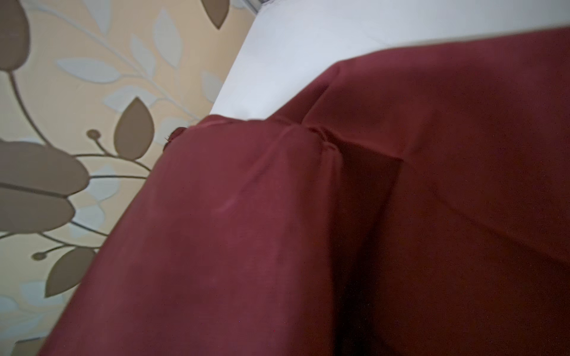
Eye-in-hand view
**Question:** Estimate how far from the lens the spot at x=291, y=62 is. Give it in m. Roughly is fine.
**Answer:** Approx. 0.23 metres.

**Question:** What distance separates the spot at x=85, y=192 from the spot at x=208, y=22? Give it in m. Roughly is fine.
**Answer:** Approx. 0.39 metres.

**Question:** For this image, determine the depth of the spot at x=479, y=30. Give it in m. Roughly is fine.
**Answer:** Approx. 0.10 metres.

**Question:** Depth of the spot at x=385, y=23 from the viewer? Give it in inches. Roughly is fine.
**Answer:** Approx. 6 inches.

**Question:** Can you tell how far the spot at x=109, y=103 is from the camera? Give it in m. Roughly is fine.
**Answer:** Approx. 0.35 metres.

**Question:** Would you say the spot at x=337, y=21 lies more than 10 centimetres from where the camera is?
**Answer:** Yes.

